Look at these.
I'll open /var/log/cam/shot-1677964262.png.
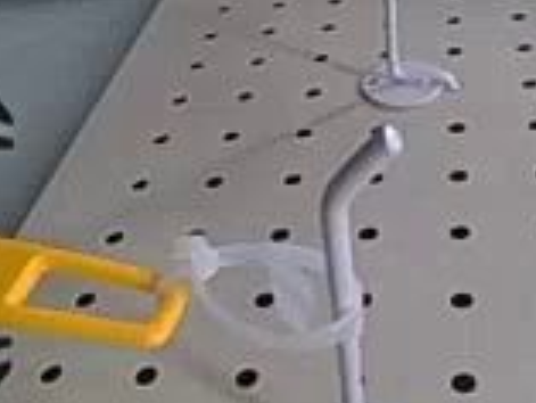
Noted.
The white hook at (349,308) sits 0.124 m from the camera.
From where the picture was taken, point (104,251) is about 0.253 m away.
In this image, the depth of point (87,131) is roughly 0.315 m.
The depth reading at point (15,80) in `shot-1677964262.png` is 0.428 m.
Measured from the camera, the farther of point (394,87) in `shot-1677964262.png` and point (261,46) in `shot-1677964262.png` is point (261,46) in `shot-1677964262.png`.
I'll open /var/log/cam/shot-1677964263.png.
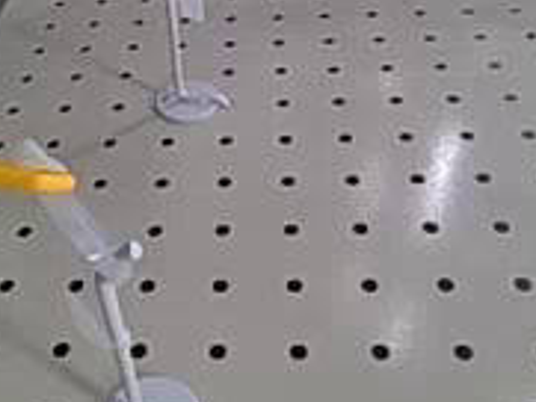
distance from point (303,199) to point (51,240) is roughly 0.111 m
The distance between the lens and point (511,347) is 0.239 m.
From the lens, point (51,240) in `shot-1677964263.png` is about 0.269 m away.
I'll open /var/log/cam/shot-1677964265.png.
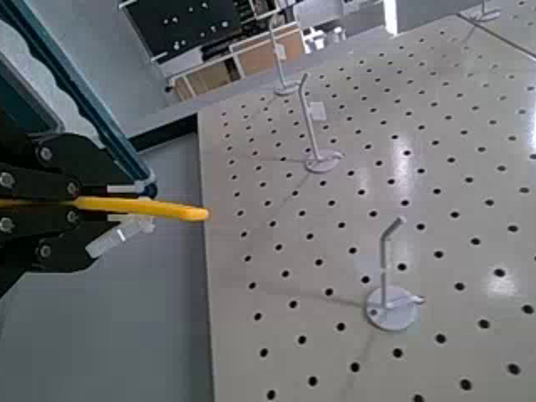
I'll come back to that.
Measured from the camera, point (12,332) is 0.387 m away.
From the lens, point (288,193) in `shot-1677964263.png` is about 0.289 m away.
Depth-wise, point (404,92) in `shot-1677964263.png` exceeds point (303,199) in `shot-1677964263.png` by 0.052 m.
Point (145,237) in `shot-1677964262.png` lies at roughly 0.254 m from the camera.
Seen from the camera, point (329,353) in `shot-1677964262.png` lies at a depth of 0.201 m.
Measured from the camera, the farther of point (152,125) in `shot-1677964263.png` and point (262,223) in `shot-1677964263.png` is point (152,125) in `shot-1677964263.png`.
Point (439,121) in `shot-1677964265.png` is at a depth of 0.363 m.
